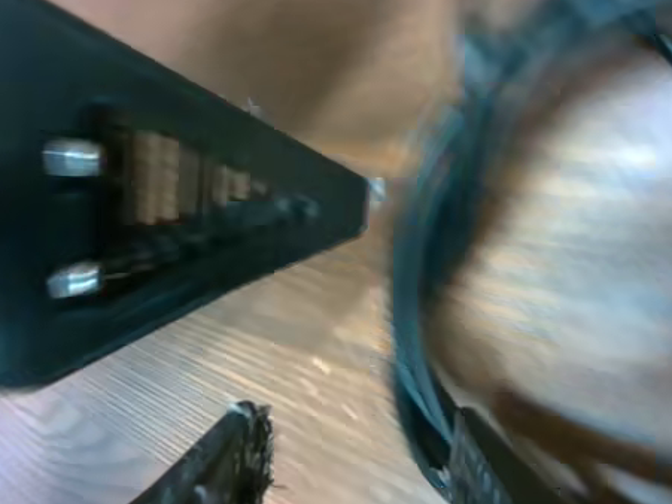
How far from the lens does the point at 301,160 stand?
10.6 centimetres

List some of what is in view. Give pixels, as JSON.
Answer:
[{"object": "cord", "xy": [413, 298]}]

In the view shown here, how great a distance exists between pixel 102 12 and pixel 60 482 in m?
0.285

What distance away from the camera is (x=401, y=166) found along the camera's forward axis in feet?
0.526

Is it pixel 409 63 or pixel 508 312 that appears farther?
pixel 409 63

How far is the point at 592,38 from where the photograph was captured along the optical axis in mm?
124

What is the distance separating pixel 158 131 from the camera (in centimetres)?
8.8

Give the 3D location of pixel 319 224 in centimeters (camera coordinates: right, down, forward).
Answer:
(-0.4, -0.6, 11.3)

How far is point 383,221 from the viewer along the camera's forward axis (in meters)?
0.165

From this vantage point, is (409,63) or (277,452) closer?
(409,63)

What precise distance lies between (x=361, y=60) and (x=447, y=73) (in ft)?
0.115

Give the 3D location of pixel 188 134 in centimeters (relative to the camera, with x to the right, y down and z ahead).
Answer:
(-2.7, -2.2, 9.1)

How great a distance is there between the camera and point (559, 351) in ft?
0.425

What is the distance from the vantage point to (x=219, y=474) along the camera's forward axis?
0.069m

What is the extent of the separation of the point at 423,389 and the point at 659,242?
80 millimetres

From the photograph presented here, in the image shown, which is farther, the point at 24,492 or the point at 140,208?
the point at 24,492

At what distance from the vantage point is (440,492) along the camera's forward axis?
0.497ft

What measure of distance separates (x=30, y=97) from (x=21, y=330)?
0.121ft
